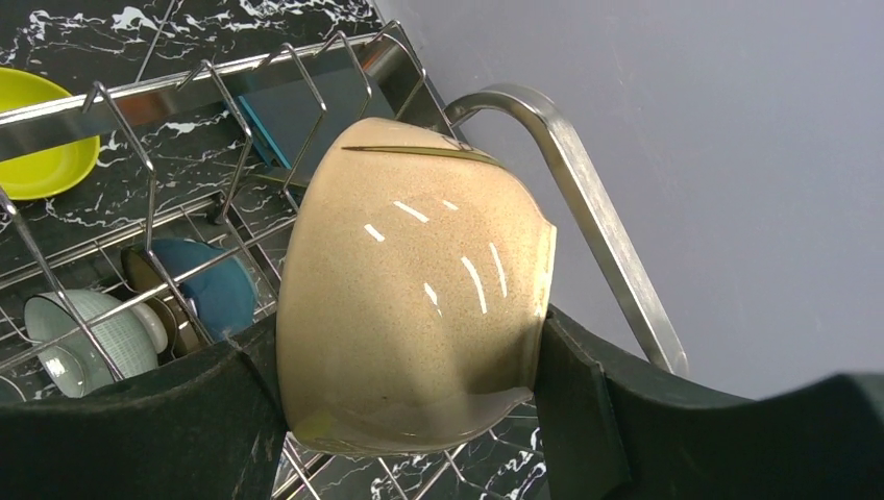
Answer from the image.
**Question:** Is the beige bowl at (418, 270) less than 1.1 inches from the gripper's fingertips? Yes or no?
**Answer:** no

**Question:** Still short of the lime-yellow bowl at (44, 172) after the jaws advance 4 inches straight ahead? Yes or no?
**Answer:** yes

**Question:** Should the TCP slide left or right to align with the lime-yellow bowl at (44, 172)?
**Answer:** left

